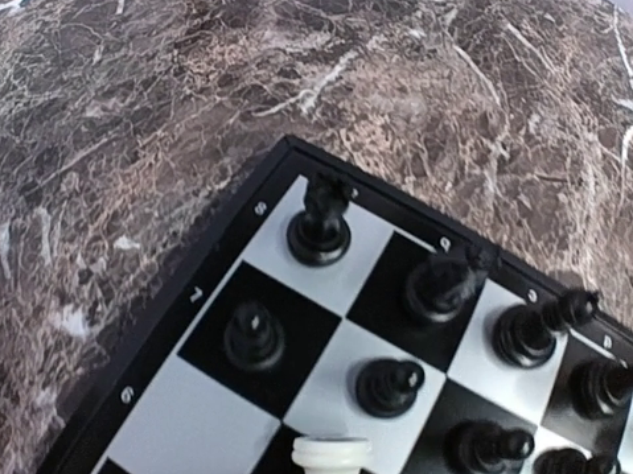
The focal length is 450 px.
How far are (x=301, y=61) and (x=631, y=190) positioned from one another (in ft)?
0.534

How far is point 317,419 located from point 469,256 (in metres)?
0.053

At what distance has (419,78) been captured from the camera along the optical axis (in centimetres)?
19.1

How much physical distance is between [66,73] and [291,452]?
0.592ft

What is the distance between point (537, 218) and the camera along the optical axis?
0.530ft

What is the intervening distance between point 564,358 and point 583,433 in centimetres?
2.4

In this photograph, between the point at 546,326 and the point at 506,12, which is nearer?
the point at 546,326

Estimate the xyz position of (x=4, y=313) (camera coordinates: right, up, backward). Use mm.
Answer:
(-102, -23, -122)

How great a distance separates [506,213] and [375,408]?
0.314 ft

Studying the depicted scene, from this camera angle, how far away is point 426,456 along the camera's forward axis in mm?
101

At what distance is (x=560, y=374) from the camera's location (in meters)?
0.115

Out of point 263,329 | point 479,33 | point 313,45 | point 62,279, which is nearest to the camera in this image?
point 263,329

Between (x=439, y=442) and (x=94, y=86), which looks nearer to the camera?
(x=439, y=442)

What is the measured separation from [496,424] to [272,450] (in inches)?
2.20

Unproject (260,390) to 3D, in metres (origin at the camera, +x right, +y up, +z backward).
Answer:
(-0.014, -0.037, -0.106)

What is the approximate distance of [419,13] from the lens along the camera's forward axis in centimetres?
21.9

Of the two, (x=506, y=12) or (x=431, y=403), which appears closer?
(x=431, y=403)

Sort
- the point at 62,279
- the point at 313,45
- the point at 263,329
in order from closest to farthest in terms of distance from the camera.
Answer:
the point at 263,329
the point at 62,279
the point at 313,45

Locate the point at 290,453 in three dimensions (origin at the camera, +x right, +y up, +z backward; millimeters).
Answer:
(-6, -51, -99)

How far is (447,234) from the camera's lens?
0.134 m

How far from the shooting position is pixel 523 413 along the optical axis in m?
0.109

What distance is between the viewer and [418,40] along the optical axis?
0.676 feet

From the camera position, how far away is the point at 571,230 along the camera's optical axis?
161 millimetres
